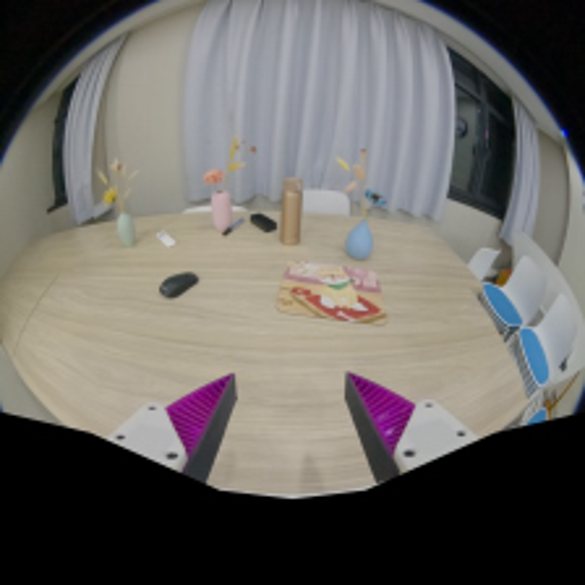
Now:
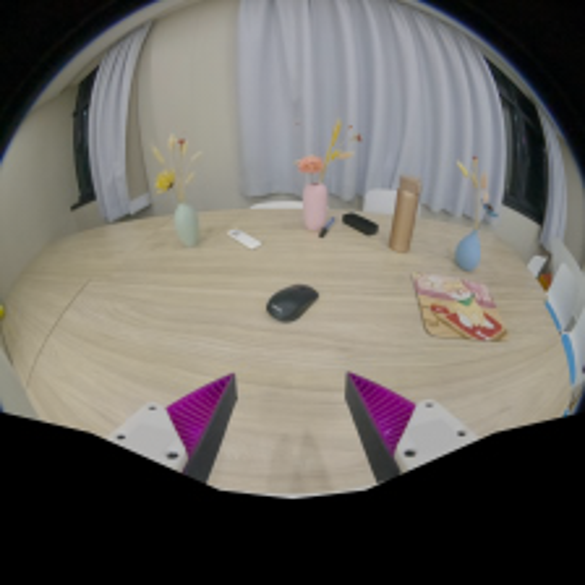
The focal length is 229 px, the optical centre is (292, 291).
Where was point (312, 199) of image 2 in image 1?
[217, 204]
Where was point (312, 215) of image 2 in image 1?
[217, 217]
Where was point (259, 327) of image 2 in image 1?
[153, 302]
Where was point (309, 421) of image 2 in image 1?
[163, 361]
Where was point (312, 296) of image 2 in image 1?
[192, 280]
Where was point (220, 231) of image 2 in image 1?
[152, 233]
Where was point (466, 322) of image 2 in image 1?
[328, 303]
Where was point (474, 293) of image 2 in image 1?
[353, 279]
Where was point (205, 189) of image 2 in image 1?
[155, 194]
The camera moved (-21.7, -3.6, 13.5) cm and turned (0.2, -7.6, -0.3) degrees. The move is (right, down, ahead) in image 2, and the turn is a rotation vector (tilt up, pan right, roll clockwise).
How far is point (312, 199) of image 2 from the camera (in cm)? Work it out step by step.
Same point in image 1: (217, 204)
Lens distortion: too large to triangulate
Depth by eye ≈ 61.2 cm
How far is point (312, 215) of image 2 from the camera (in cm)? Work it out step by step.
Same point in image 1: (217, 217)
Lens distortion: too large to triangulate
Depth by eye ≈ 64.2 cm
